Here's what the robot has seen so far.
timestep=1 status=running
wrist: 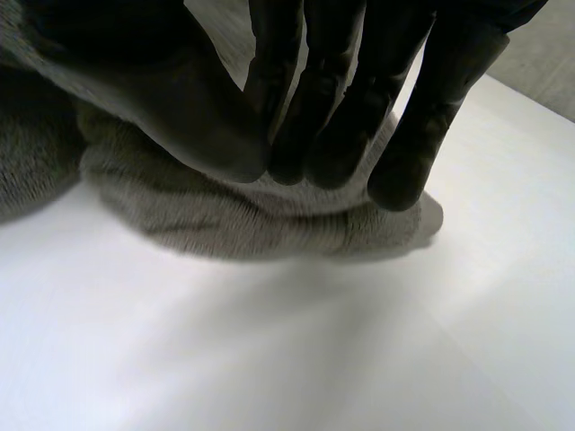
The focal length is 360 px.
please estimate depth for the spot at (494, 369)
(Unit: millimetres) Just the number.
258

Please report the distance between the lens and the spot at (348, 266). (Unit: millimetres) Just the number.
289

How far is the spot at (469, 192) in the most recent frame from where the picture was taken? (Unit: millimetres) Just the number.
389

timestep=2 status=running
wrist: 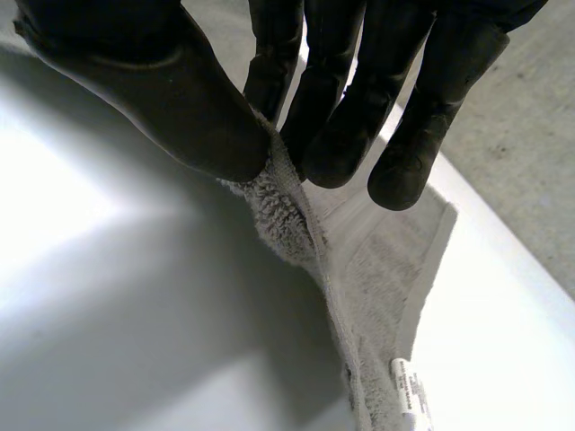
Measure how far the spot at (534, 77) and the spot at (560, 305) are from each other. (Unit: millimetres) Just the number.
356

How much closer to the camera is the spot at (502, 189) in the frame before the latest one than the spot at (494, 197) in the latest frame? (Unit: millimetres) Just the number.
218

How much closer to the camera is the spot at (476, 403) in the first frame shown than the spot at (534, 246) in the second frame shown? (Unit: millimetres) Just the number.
356

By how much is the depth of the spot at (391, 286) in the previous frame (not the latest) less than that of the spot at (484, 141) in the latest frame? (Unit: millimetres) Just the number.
325

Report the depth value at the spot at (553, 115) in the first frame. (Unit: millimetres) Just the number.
563

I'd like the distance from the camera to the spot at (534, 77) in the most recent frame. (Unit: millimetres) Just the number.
553

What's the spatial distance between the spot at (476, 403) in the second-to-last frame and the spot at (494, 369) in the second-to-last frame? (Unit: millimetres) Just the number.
32

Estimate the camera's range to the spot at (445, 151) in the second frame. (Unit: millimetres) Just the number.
653

